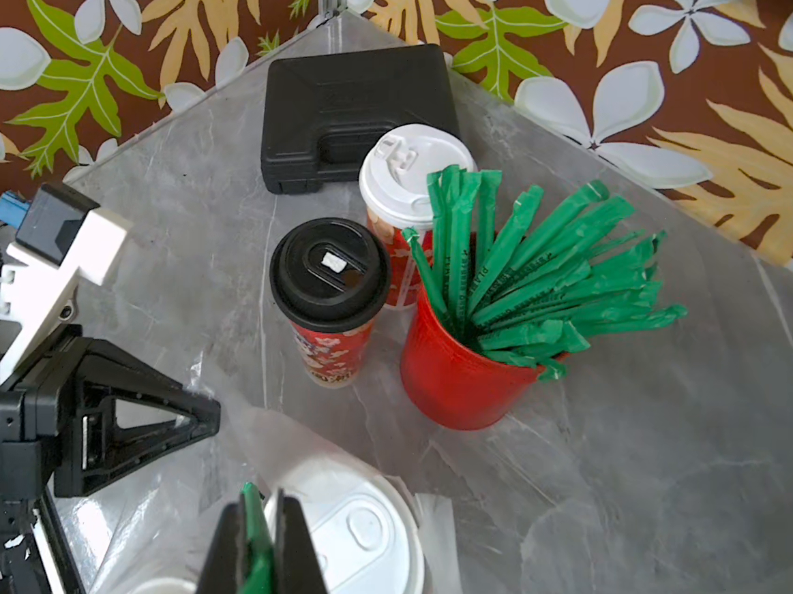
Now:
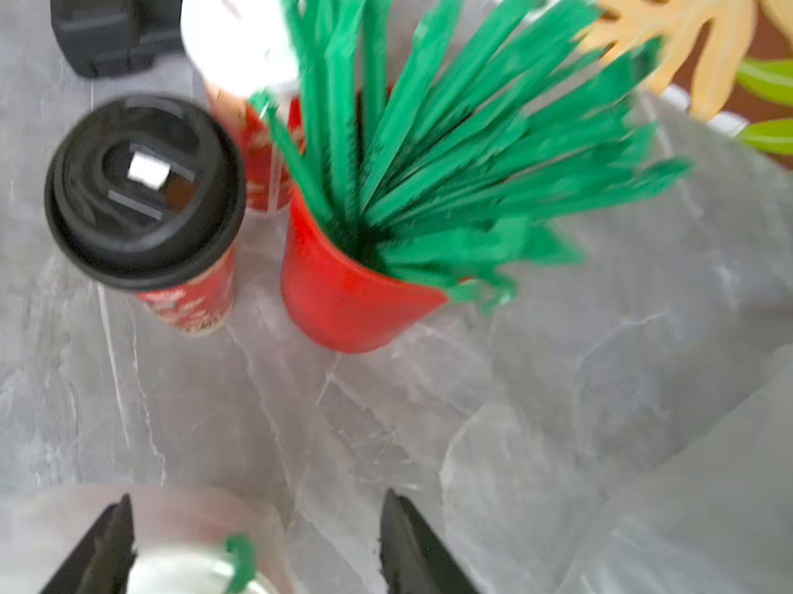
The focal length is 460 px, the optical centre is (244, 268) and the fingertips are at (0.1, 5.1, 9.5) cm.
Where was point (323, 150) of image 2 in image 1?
[444, 267]
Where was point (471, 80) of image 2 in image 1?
[553, 237]
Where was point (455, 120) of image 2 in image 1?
[541, 260]
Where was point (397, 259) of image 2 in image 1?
[489, 346]
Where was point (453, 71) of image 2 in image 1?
[539, 230]
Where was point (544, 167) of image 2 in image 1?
[599, 300]
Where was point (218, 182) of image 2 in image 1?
[375, 276]
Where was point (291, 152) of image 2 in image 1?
[422, 264]
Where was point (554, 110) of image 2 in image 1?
[607, 263]
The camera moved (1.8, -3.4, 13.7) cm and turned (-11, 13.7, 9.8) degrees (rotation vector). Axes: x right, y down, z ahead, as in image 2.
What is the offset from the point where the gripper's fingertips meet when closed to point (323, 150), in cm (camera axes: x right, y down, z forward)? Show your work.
Same point in image 1: (444, 267)
Lens distortion: small
With the camera's turn undone = (444, 267) rotated by (11, -13.7, -9.8) degrees = (317, 157)
Shift in y = 157 - 150 = 7 px, too small to triangulate
Depth by eye ~ 23.2 cm
Right of the camera ~ 4.0 cm
Down from the camera ~ -5.6 cm
Offset = (right, down, depth) - fingertips = (4.0, -5.6, 23.2) - (0.1, 5.1, 9.5) = (3.9, -10.7, 13.7) cm
Between the fingers? no
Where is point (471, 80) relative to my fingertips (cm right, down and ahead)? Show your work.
Same point in image 1: (553, 237)
Lens distortion: small
With the camera's turn undone = (553, 237) rotated by (11, -13.7, -9.8) degrees = (406, 115)
Shift in x = 406 - 471 = -65 px
Pixels from centre = 406 - 244 = 162 px
Depth = (focal length * move right - pixels from centre * move ahead) / shift = (460 * 1.8 - 162 * 13.7) / (-65) = (828 - 2219.4) / (-65) = -1391.4 / (-65) = 21.4 cm
Right of the camera ~ 10.6 cm
Down from the camera ~ -8.2 cm
Offset = (right, down, depth) - fingertips = (10.6, -8.2, 21.4) - (0.1, 5.1, 9.5) = (10.5, -13.3, 11.9) cm
Between the fingers? no
